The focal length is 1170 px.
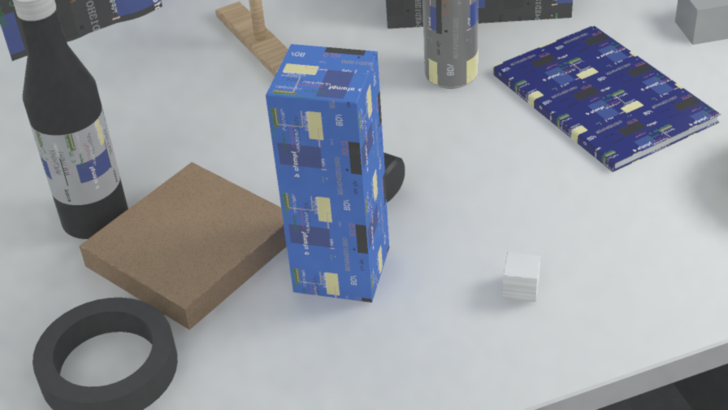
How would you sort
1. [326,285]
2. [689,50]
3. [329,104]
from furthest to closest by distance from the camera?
[689,50] → [326,285] → [329,104]

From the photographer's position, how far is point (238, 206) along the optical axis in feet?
3.29

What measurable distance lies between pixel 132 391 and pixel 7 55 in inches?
20.95

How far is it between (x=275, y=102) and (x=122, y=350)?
0.803 feet

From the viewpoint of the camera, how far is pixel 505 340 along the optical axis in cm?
90.5

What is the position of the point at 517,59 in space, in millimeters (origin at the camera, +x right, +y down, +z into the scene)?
(154, -145, 1168)

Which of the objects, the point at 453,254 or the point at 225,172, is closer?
the point at 453,254

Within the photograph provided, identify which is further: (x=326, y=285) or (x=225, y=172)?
(x=225, y=172)

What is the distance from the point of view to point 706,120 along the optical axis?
1077 mm

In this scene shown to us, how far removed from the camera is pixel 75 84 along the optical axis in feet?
3.05

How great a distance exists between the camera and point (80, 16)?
3.555ft

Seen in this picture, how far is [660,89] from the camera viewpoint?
111.8cm

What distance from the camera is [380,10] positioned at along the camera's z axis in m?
1.27

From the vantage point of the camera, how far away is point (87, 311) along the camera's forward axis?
0.92m

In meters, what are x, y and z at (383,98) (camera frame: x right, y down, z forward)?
(0.019, -0.105, 1.150)

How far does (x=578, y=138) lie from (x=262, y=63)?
338mm

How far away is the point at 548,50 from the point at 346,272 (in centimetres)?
38.2
